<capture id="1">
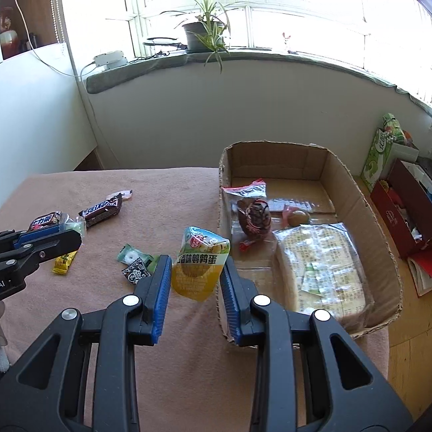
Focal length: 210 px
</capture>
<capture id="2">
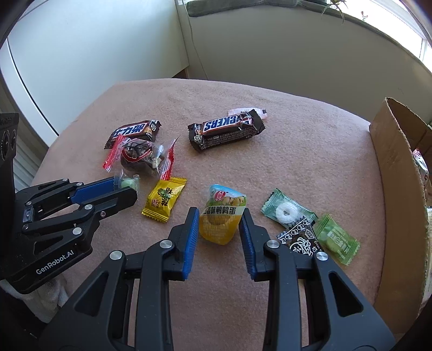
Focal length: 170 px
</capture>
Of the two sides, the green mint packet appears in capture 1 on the left.
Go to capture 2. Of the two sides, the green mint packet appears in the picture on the right.
